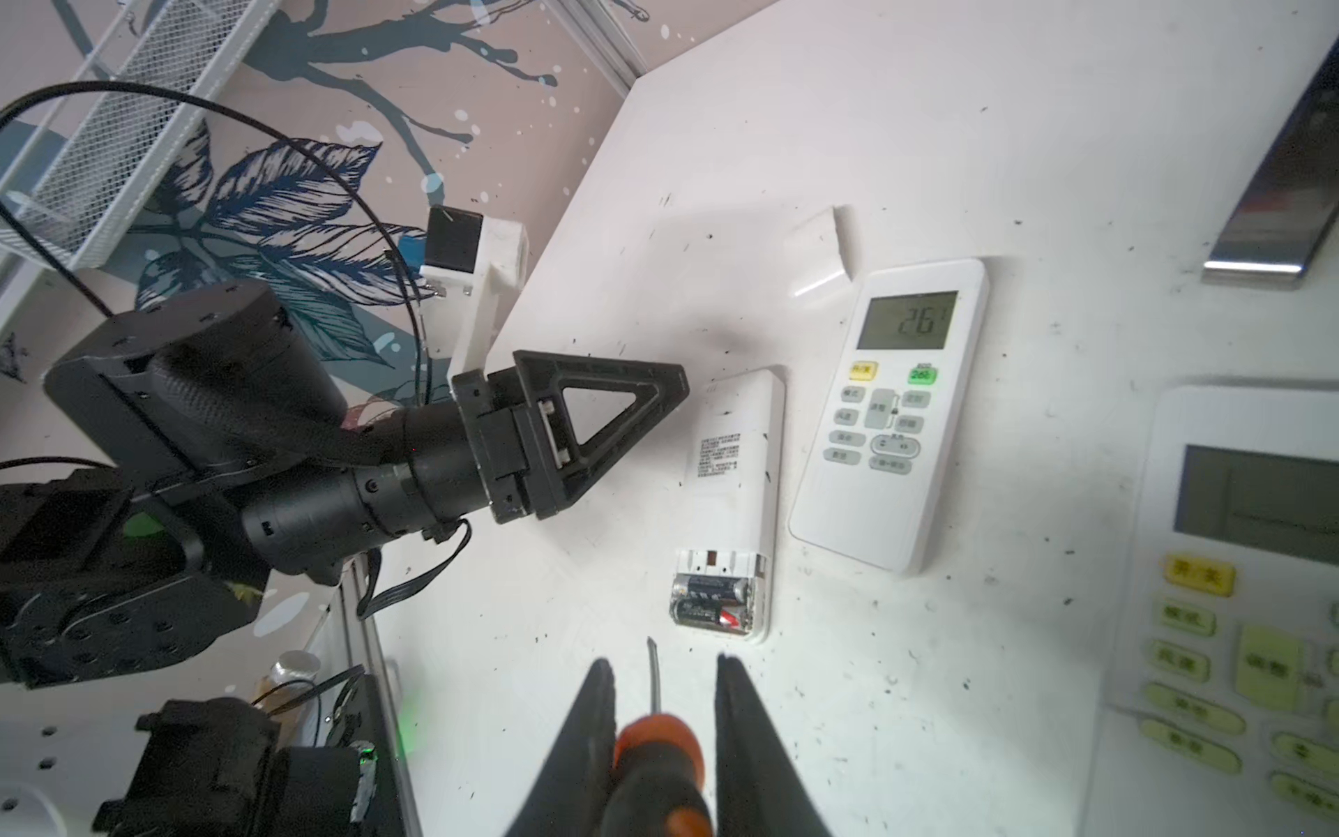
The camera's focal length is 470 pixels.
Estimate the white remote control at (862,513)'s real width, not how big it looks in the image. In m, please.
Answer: 0.054 m
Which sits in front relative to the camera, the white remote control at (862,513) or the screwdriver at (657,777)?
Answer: the screwdriver
